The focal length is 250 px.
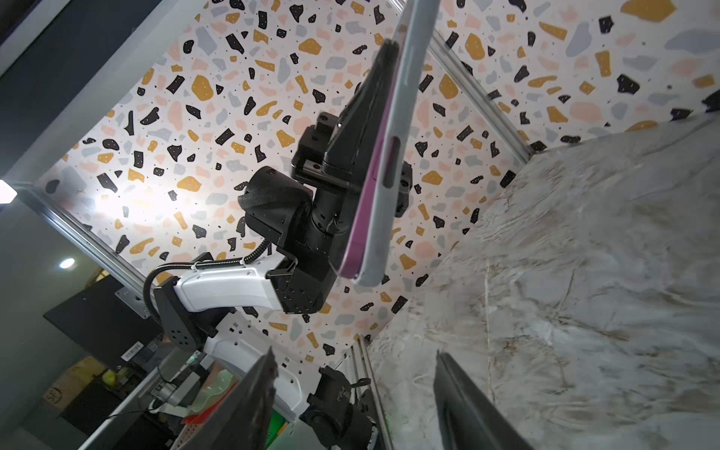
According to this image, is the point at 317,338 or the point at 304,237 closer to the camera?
the point at 304,237

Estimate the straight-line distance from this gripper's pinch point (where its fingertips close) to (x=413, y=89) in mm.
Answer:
110

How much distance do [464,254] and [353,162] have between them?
559mm

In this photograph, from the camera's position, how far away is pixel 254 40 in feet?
2.359

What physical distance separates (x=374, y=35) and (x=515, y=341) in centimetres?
79.1

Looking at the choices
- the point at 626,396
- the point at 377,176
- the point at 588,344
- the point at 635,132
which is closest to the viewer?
the point at 377,176

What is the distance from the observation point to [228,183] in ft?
2.389

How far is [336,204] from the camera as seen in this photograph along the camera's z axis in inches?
8.87

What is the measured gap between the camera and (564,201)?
1.666ft

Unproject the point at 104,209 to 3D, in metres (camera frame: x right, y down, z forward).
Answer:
(-0.683, -0.034, 0.687)

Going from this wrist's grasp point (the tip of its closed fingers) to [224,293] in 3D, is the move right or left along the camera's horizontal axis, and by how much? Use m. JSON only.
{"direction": "left", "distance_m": 0.177}

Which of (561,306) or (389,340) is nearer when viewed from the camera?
(561,306)

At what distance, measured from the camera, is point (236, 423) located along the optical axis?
64 millimetres

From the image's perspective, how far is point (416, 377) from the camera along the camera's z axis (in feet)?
1.606

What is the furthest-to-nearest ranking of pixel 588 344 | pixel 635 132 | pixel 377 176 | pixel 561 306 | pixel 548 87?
pixel 548 87
pixel 635 132
pixel 561 306
pixel 588 344
pixel 377 176

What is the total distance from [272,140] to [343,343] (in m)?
0.609

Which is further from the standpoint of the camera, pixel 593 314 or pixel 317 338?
pixel 317 338

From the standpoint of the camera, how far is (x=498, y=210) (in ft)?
2.207

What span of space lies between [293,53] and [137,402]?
3.329 feet

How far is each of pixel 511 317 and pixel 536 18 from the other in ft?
1.813

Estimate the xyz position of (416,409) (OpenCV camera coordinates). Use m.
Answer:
(0.107, 0.304, 0.436)

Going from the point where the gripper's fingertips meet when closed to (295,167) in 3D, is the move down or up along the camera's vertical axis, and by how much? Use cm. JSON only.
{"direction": "up", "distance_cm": 9.2}

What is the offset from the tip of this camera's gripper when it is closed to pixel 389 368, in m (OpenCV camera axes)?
(0.078, 0.259, 0.477)

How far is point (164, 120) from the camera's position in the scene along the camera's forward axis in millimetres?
706

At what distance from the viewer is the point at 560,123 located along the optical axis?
634 millimetres

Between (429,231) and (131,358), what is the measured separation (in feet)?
3.055

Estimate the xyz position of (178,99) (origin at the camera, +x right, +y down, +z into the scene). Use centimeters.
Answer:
(-49.7, -32.5, 70.9)
